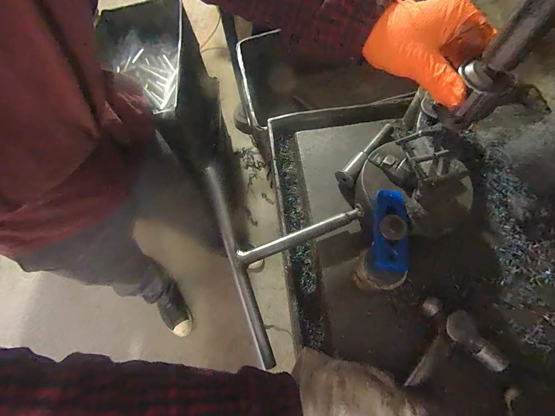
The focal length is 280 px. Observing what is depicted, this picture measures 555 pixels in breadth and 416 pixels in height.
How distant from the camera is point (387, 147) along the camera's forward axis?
1.439 ft

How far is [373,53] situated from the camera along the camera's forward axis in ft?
0.997

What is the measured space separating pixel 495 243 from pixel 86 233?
80.3 centimetres

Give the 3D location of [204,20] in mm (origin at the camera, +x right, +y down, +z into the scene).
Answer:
(-539, -1388, 2057)

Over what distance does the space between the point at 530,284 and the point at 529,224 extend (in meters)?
0.097

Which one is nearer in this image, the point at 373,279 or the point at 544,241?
the point at 373,279

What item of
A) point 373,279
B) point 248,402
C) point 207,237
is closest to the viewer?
point 248,402

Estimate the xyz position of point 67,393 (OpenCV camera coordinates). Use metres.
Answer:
(-0.158, 0.140, 0.209)

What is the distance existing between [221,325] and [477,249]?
1101 millimetres

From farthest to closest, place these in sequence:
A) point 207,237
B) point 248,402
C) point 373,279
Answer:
point 207,237
point 373,279
point 248,402

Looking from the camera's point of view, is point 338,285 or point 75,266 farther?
point 75,266

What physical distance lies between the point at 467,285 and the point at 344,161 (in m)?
0.283

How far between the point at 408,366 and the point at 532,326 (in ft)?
0.640

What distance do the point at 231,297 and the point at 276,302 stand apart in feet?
0.876

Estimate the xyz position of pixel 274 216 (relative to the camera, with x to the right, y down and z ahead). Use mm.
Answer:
(-17, 42, 1406)

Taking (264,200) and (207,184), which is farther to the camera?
(264,200)

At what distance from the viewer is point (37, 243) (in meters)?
0.508

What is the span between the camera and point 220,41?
1956mm

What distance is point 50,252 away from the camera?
56.0 centimetres

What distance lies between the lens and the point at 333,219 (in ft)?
1.456

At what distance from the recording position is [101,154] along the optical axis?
515 mm

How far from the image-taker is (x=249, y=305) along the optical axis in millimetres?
410

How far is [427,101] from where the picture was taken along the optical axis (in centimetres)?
44.9
